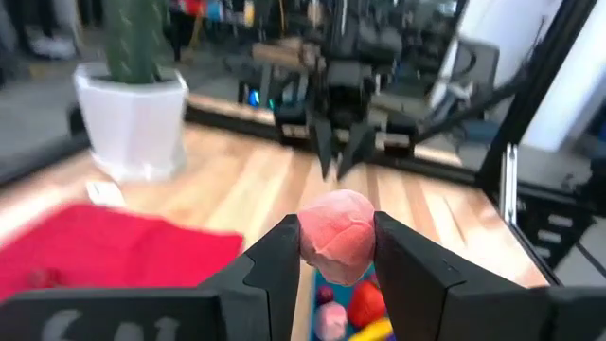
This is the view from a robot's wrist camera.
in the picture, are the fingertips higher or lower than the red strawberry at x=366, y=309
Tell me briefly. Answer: The fingertips are higher in the picture.
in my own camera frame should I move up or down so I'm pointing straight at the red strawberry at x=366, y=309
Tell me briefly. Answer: Move the hand down.
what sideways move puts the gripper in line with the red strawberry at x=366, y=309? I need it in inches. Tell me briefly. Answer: 1.9 inches right.
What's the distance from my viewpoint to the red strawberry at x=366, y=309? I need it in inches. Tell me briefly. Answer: The depth is 11.9 inches.
